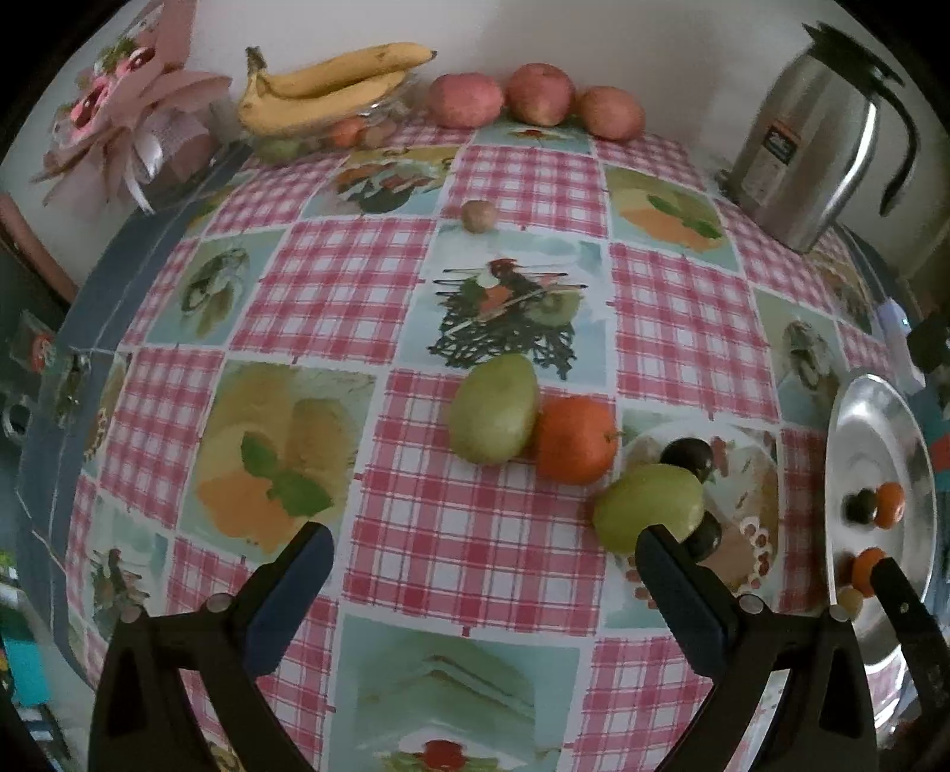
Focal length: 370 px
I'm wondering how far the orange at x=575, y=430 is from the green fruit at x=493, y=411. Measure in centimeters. 3.5 cm.
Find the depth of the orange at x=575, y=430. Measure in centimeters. 14.6 cm.
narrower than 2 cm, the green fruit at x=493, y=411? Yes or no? No.
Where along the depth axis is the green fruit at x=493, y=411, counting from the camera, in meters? 0.151 m.
